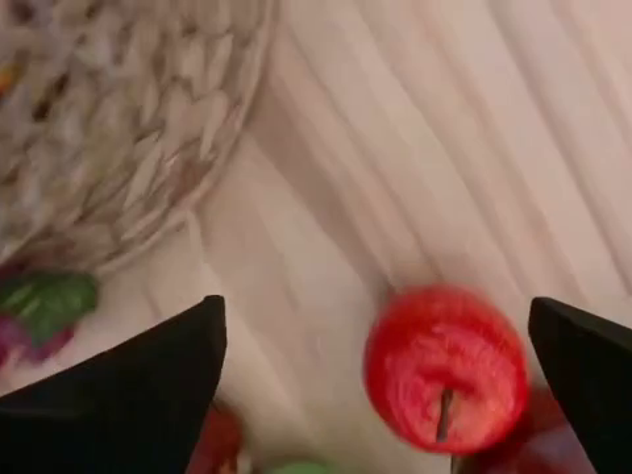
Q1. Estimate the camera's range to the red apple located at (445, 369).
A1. approximately 18.4 cm

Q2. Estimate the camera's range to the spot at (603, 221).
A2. approximately 21.8 cm

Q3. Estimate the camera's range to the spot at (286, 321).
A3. approximately 26.5 cm

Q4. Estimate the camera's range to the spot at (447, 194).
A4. approximately 23.1 cm

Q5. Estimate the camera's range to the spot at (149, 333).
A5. approximately 8.5 cm

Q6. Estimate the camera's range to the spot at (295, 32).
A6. approximately 22.8 cm

